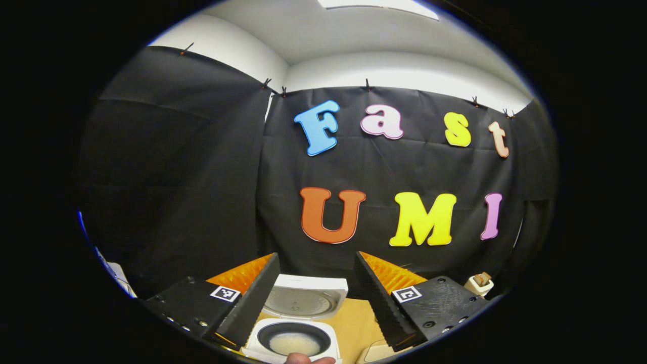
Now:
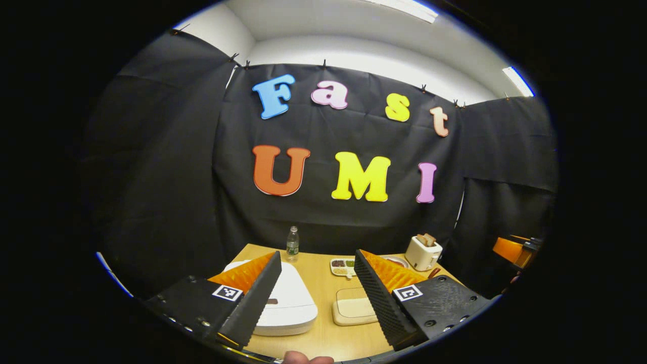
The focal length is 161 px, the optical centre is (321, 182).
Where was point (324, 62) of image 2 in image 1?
[367, 83]
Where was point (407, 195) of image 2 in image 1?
[470, 233]
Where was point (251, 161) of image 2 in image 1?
[299, 204]
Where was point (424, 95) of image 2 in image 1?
[478, 109]
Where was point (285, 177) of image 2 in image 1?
[337, 224]
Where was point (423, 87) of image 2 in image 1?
[475, 99]
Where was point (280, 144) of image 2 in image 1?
[330, 186]
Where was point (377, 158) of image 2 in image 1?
[442, 196]
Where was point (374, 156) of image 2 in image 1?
[439, 194]
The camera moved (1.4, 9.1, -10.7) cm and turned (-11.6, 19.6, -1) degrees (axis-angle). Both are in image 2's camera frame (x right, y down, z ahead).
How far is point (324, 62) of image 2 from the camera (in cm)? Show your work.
Match in image 1: (367, 83)
Lens distortion: too large to triangulate
Depth by eye: about 77.3 cm
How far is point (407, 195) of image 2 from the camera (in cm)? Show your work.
Match in image 1: (470, 233)
Lens distortion: too large to triangulate
Depth by eye: about 85.3 cm
